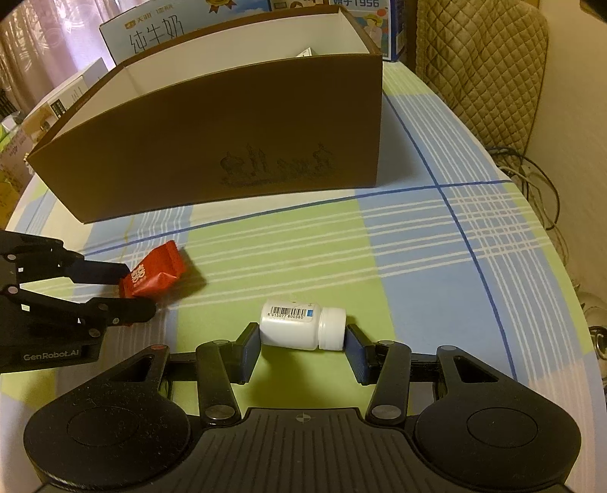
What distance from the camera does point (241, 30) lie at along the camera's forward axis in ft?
0.928

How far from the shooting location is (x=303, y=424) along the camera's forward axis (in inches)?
2.13

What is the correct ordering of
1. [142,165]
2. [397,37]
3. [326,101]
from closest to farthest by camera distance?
[326,101] → [142,165] → [397,37]

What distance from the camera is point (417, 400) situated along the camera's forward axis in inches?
5.39

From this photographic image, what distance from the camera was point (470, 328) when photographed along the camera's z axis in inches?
6.22

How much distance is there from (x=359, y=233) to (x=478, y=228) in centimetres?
9.9

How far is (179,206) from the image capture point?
25.1 centimetres

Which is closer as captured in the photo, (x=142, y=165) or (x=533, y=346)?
(x=533, y=346)

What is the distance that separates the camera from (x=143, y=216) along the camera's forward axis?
25.5 cm

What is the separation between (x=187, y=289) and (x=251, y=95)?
14.8 centimetres

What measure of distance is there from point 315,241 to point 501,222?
160mm

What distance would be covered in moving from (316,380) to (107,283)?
178 mm

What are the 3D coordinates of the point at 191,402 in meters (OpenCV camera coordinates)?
(-0.070, 0.089, 0.153)

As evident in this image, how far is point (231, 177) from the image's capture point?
22.2cm

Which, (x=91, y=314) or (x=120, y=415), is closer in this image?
(x=120, y=415)

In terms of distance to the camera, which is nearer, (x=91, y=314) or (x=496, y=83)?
(x=91, y=314)

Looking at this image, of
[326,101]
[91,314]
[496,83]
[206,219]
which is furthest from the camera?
[496,83]

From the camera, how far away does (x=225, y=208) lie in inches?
9.51

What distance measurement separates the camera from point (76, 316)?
119 mm

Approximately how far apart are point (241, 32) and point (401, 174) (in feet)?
0.971

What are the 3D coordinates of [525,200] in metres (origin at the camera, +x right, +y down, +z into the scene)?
(0.212, -0.059, 0.203)

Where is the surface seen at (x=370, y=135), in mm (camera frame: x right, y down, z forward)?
(48, -89, 184)

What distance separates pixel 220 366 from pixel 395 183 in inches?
8.18
